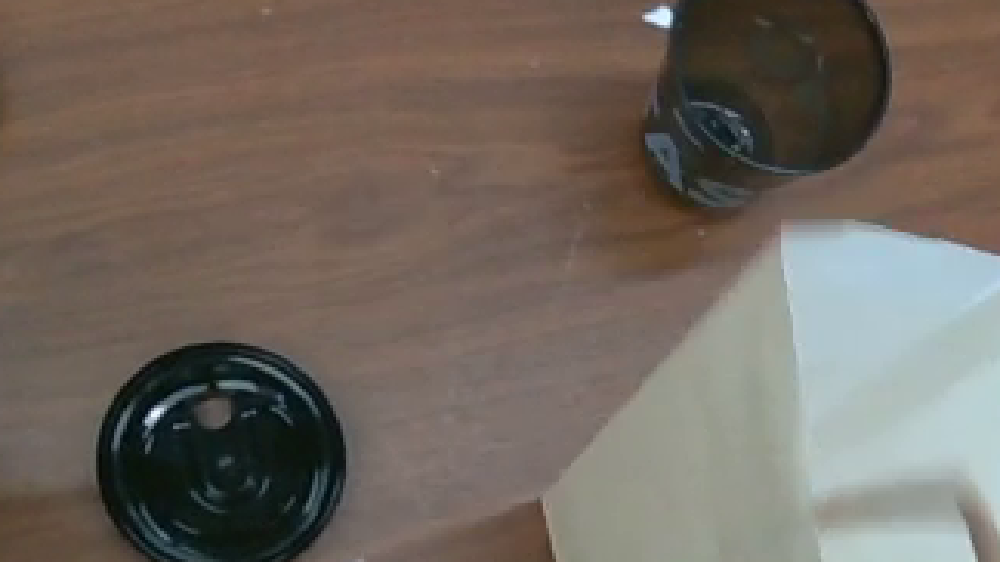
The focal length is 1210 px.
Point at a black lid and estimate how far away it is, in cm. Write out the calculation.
Position in the image: (220, 455)
Edge pixels: (97, 461), (344, 461)
Apparent size = 344 − 97 = 247 px
Physical size ≈ 8.8 cm
Distance = focal length × physical size / apparent size = 1210 × 8.8 / 247 = 43.1 cm
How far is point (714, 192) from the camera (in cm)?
48.8
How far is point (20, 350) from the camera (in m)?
0.457
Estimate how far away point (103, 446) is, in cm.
43.7
